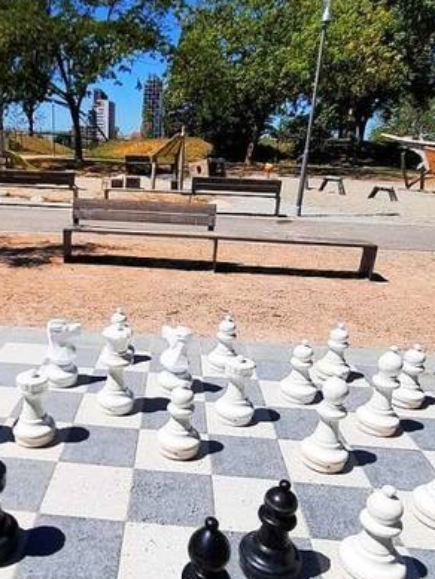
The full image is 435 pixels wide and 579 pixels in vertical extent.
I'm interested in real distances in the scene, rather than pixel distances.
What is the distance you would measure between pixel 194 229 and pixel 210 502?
8.76 metres

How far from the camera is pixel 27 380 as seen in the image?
3.01 metres

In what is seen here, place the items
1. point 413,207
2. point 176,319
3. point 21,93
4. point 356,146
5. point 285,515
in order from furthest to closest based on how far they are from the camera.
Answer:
point 356,146 → point 21,93 → point 413,207 → point 176,319 → point 285,515

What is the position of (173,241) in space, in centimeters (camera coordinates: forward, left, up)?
(1070, 89, 87)

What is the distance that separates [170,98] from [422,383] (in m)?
28.2

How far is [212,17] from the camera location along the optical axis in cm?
2868

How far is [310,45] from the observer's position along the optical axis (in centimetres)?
2701

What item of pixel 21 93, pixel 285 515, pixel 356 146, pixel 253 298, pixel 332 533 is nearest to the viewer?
pixel 285 515

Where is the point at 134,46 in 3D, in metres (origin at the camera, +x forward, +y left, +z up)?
(25.20, 3.77, 10.46)

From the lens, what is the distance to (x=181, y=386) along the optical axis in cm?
319

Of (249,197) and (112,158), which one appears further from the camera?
(112,158)

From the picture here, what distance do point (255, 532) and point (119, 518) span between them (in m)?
0.65

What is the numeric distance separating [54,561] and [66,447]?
926 mm

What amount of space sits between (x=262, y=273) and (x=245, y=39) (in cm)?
2296

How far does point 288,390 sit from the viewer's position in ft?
13.1

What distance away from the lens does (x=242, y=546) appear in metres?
2.41

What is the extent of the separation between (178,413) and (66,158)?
28505 millimetres

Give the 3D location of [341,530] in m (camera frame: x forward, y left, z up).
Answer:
(2.71, -0.58, -1.17)

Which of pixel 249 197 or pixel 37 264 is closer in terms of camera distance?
pixel 37 264

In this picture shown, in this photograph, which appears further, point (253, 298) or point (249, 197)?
point (249, 197)

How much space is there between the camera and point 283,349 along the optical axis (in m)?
5.11

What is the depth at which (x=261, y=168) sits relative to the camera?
29.7 m

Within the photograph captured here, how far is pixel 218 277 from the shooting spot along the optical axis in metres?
8.05
